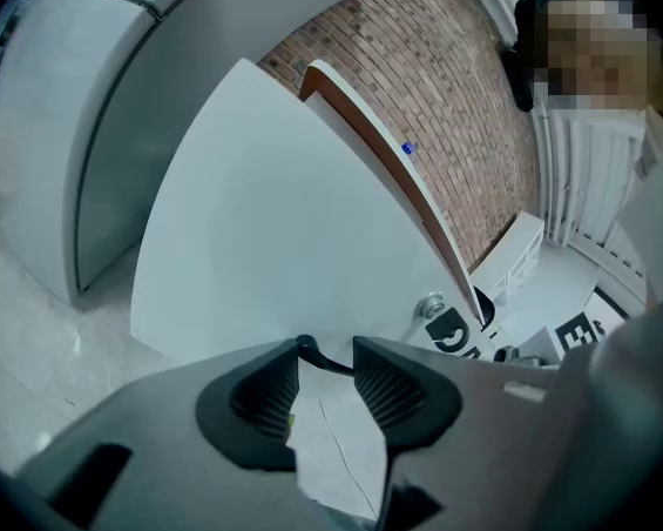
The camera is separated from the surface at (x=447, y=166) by 86 cm.
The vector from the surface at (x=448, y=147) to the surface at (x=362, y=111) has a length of 101 cm.
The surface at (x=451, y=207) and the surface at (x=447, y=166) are 28 cm apart.
